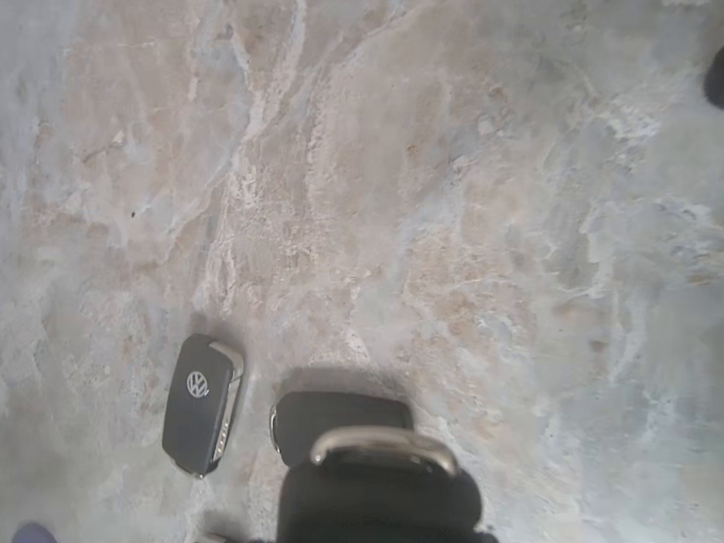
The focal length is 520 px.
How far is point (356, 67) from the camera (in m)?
0.229
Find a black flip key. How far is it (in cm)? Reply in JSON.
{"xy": [210, 363], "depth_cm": 25.7}
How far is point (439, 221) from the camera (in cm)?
22.1
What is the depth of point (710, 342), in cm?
18.6
